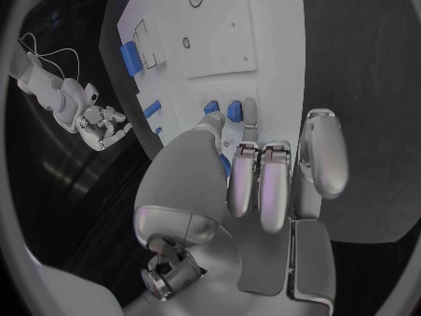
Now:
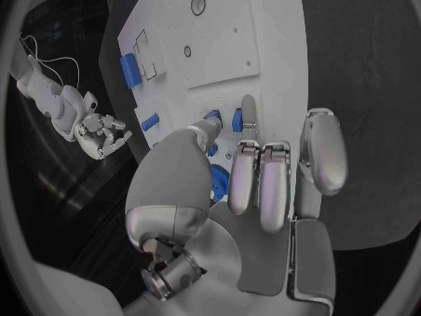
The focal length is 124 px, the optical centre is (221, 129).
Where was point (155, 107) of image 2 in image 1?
[156, 94]
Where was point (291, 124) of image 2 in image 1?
[287, 119]
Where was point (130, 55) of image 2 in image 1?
[131, 43]
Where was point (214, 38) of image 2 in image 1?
[212, 32]
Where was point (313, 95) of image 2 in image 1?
[309, 94]
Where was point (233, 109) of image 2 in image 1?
[230, 101]
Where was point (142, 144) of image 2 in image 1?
[146, 129]
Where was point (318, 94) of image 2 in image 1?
[314, 93]
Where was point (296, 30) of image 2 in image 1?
[295, 28]
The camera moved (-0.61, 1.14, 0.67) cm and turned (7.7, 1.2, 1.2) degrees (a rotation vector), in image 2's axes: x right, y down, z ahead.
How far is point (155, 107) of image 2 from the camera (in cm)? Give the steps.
In image 1: (156, 94)
Lens distortion: too large to triangulate
Estimated depth ~ 22.5 cm
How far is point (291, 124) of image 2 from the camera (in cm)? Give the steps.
In image 1: (287, 119)
Lens distortion: too large to triangulate
Estimated depth ~ 12.3 cm
